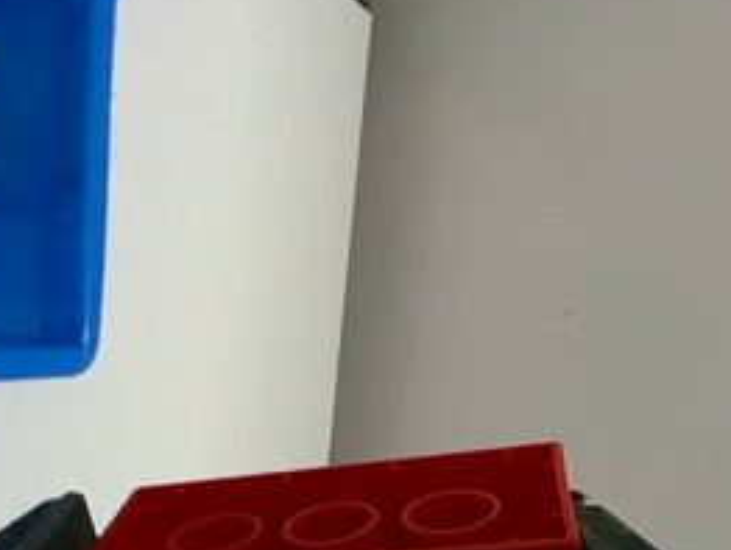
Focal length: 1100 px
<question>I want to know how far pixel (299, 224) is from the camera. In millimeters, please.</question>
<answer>It's roughly 734 millimeters from the lens.</answer>
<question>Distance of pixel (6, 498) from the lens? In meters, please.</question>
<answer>That's 0.484 meters.</answer>
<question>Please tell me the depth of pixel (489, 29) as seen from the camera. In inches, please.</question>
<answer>33.3 inches.</answer>
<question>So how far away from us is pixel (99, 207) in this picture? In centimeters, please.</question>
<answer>It's roughly 41.0 centimeters from the lens.</answer>
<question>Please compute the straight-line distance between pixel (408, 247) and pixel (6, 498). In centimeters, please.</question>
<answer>Roughly 43.0 centimeters.</answer>
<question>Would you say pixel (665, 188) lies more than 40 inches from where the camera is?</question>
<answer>no</answer>
